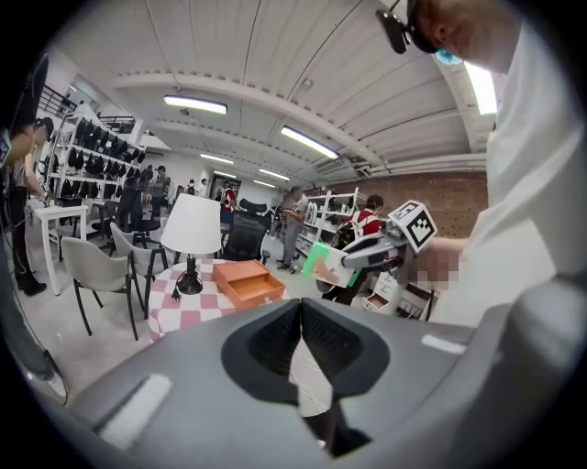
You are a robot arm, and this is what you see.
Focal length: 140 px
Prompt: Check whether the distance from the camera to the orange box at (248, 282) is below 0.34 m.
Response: no

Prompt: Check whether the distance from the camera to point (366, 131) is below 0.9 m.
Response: no

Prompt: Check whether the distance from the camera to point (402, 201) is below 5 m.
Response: yes

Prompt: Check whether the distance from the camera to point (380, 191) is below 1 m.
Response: no

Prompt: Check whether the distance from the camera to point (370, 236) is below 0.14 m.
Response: no

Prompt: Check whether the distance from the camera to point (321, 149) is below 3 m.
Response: yes

